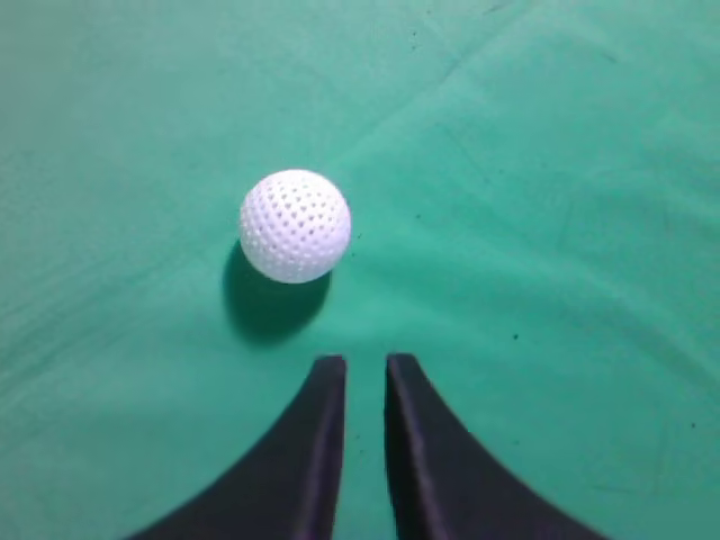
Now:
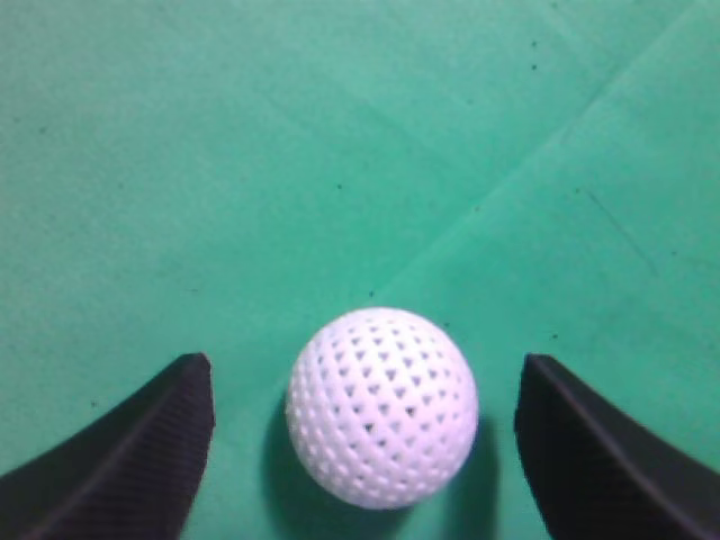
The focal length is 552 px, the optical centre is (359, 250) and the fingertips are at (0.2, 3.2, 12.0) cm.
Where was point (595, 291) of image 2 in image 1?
[447, 191]
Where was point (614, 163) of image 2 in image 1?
[463, 111]
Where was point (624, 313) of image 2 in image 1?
[466, 206]
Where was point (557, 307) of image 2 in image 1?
[421, 198]
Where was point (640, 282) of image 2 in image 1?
[477, 187]
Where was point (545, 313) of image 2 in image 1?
[413, 201]
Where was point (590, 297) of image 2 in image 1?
[443, 194]
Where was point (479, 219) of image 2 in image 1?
[373, 139]
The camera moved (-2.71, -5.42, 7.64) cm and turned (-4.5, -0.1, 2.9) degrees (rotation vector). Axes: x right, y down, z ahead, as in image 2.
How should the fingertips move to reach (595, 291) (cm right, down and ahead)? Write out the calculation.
Same point in image 1: (447, 191)
Lens distortion: small
With the camera's turn undone = (447, 191) rotated by (4.5, 0.1, -2.9) degrees = (445, 142)
Parallax in x = 445 − 595 = -150 px
Pixels from centre = 445 − 359 = 86 px
Depth = (focal length × move right − pixels from centre × move ahead) ÷ parallax = (552 × (-2.71) − 86 × 7.64) ÷ (-150) = (-1495.92 − 657.04) ÷ (-150) = -2152.96 ÷ (-150) = 14.4 cm
Right of the camera = (x − centre x) × depth ÷ focal length = (595 − 359) × 14.4 ÷ 552 = 6.2 cm
Down from the camera = (y − centre y) × depth ÷ focal length = (291 − 250) × 14.4 ÷ 552 = 1.1 cm
Offset = (right, down, depth) − fingertips = (6.2, 1.1, 14.4) − (0.2, 3.2, 12.0) = (6.0, -2.1, 2.4) cm
If I closed now, would that point be between the fingertips? no
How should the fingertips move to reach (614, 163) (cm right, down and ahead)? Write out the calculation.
Same point in image 1: (463, 111)
Lens distortion: small
With the camera's turn undone = (463, 111) rotated by (4.5, 0.1, -2.9) degrees = (458, 59)
Parallax in x = 458 − 614 = -156 px
Pixels from centre = 458 − 359 = 99 px
Depth = (focal length × move right − pixels from centre × move ahead) ÷ parallax = (552 × (-2.71) − 99 × 7.64) ÷ (-156) = (-1495.92 − 756.36) ÷ (-156) = -2252.28 ÷ (-156) = 14.4 cm
Right of the camera = (x − centre x) × depth ÷ focal length = (614 − 359) × 14.4 ÷ 552 = 6.7 cm
Down from the camera = (y − centre y) × depth ÷ focal length = (163 − 250) × 14.4 ÷ 552 = -2.3 cm
Offset = (right, down, depth) − fingertips = (6.7, -2.3, 14.4) − (0.2, 3.2, 12.0) = (6.5, -5.5, 2.4) cm
If I closed now, would that point be between the fingertips? no
